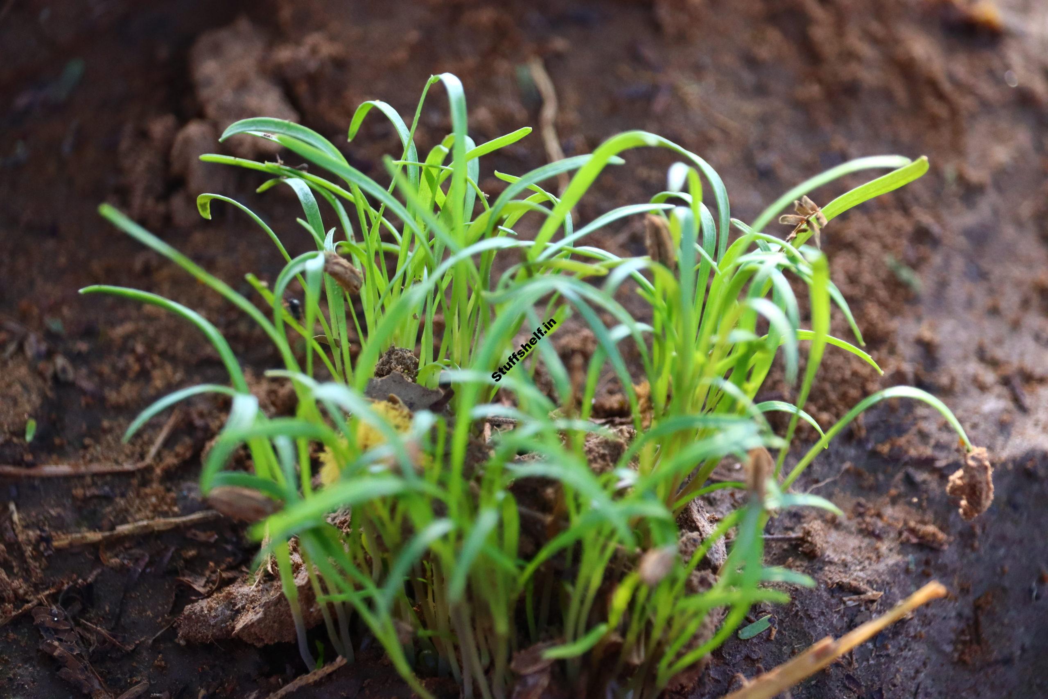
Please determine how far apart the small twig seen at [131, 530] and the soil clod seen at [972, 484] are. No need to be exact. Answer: about 10 cm
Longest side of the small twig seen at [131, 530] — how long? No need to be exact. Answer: about 2 cm
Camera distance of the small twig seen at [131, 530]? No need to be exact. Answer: about 13 cm
